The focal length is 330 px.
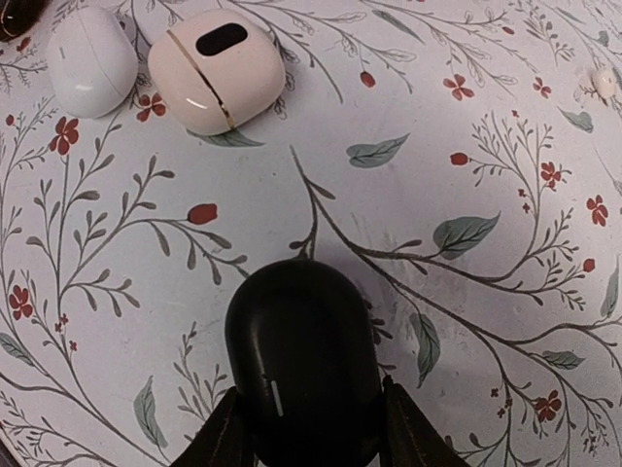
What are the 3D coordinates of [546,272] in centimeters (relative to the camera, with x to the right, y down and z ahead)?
(9.8, 1.7, 11.5)

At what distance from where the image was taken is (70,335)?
0.103 metres

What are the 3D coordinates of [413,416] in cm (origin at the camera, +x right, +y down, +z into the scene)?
(2.5, 4.6, 7.1)

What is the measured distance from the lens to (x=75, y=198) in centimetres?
11.2

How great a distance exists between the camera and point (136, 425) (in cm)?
9.8

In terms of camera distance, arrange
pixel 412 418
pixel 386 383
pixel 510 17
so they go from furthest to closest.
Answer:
1. pixel 510 17
2. pixel 386 383
3. pixel 412 418

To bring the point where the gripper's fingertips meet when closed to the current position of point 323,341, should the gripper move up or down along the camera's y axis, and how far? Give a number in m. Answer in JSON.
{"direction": "up", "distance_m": 0.026}

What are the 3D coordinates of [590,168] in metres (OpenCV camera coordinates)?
(0.141, -0.032, 0.125)

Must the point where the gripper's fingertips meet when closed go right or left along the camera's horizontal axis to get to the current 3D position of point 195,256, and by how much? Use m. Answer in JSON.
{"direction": "left", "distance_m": 0.042}

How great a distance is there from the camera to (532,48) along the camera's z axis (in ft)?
0.449

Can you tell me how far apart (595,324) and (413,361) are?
97mm

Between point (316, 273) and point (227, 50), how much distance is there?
0.263ft

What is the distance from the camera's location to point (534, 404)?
10.5 centimetres

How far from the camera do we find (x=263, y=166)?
117 mm

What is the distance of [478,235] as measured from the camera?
4.58 inches

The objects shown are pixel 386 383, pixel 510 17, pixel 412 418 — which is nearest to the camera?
pixel 412 418

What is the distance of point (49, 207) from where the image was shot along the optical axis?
0.365 ft

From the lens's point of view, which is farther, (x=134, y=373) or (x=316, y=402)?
(x=134, y=373)

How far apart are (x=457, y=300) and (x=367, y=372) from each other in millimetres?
51

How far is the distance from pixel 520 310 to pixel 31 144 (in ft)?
0.754

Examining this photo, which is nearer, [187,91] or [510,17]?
[187,91]

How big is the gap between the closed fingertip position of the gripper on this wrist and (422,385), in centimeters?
4.0

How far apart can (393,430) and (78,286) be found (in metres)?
0.121

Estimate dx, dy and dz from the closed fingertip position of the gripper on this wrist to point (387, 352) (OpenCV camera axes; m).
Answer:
(0.025, -0.010, 0.014)

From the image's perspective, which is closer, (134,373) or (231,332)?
(231,332)

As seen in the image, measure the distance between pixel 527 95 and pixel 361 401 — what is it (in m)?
0.153

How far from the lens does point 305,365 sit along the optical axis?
7.6 cm
